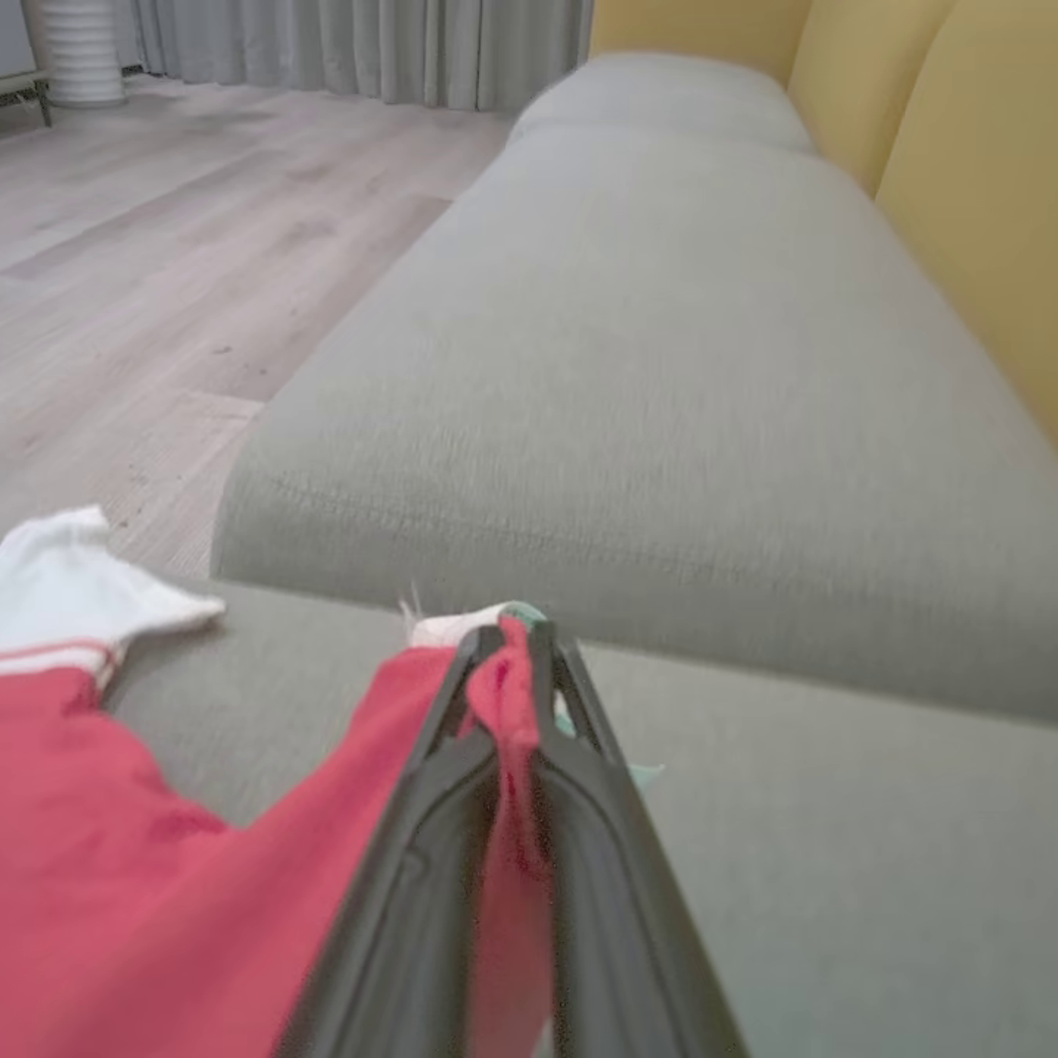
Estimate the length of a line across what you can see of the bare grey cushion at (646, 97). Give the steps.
Actual size ≈ 53.8 cm
Opposite edges: (542, 92), (791, 106)
Size in pixels = √((791 − 542)² + (106 − 92)²) = 249 px
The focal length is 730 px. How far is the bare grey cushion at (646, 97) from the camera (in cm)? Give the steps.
Distance = focal length × actual size ÷ size in pixels = 730 × 53.8 ÷ 249 = 157.7 cm
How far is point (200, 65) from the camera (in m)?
2.984
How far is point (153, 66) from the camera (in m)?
3.004
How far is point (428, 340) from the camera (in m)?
0.504
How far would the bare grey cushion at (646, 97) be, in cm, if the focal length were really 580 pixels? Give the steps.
Distance = focal length × actual size ÷ size in pixels = 580 × 53.8 ÷ 249 = 125.3 cm
